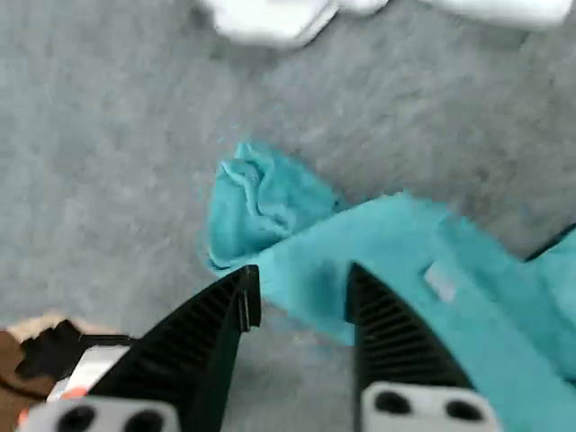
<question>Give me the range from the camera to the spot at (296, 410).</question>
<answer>Roughly 290 millimetres.</answer>
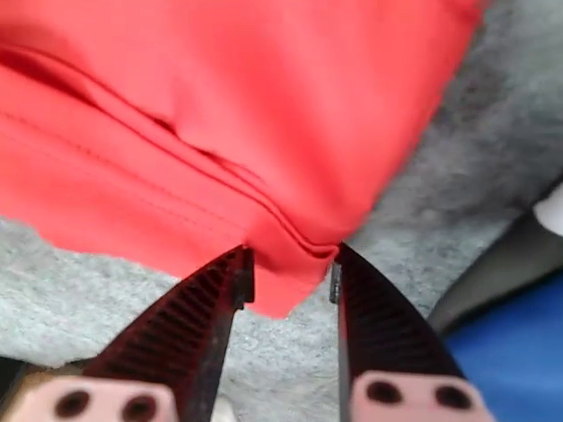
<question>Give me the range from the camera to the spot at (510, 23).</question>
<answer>Roughly 83 millimetres.</answer>
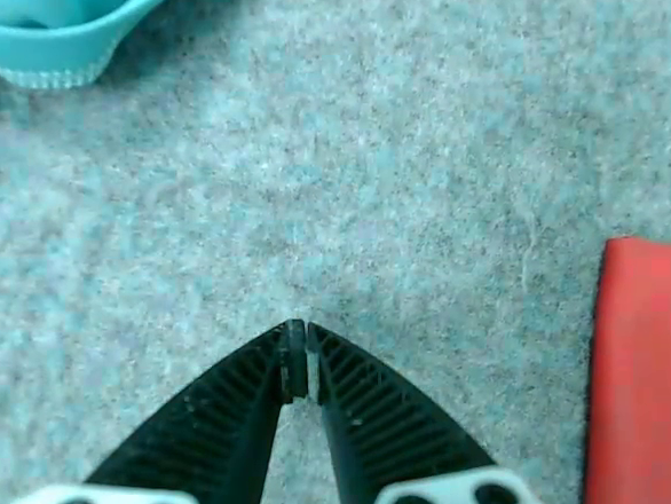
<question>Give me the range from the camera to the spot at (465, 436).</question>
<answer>Roughly 90 millimetres.</answer>
